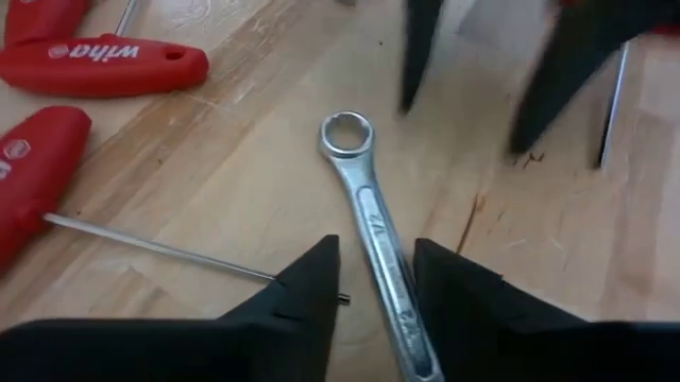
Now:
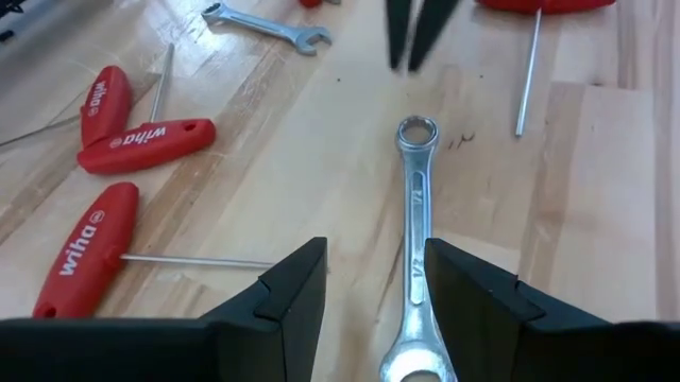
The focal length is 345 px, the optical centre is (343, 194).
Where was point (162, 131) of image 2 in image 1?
[132, 51]
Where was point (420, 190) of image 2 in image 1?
moved
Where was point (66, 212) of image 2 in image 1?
out of view
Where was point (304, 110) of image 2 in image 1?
[332, 71]
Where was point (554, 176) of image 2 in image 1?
[637, 228]
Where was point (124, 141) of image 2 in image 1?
[72, 52]
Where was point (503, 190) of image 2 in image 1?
[576, 233]
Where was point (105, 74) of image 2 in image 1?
out of view
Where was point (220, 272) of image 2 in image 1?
[188, 272]
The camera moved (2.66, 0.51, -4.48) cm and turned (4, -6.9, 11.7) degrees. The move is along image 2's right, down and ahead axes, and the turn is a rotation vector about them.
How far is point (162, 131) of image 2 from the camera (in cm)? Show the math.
Match in image 1: (132, 51)
Lens distortion: small
With the camera's turn undone = (132, 51) rotated by (-4, 6.9, -11.7) degrees = (169, 124)
Disparity in x = 169 - 162 = 7 px, too small to triangulate
Estimated depth: about 19.3 cm
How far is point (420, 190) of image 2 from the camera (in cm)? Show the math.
Match in image 1: it moved, so can't triangulate
Estimated depth: about 15.8 cm
